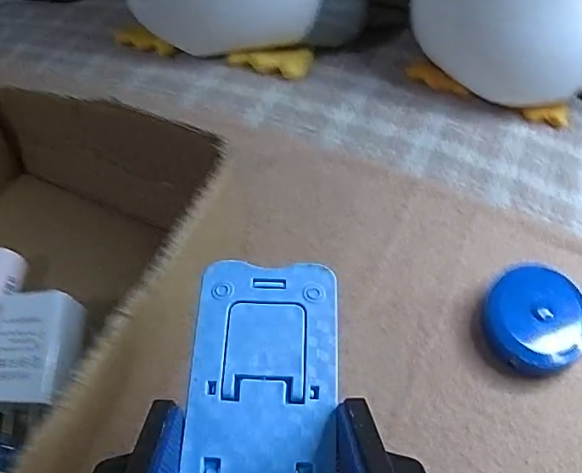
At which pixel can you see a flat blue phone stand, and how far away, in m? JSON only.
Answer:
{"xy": [260, 403], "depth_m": 0.118}

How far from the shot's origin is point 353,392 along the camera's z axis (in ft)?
0.64

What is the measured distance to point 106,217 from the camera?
24.9 cm

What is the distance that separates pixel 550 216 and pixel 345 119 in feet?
0.42

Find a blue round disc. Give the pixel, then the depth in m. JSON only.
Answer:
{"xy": [535, 323], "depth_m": 0.196}

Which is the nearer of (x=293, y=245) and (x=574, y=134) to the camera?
(x=293, y=245)

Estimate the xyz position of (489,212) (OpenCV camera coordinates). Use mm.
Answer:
(99, -13, 248)

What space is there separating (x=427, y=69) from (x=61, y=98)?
0.22m

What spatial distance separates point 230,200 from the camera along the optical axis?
0.19 m

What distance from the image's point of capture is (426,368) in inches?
7.91

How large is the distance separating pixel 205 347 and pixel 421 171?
18.2 cm

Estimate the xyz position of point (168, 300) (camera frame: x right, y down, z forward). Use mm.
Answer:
(-39, 20, 165)

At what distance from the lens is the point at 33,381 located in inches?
6.70

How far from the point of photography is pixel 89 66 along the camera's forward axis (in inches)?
13.90

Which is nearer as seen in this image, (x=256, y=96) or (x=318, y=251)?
(x=318, y=251)

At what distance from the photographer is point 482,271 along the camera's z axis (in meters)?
0.23

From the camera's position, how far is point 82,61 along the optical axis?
36.0cm

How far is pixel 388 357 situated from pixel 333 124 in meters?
0.14

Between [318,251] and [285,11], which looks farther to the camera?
[285,11]
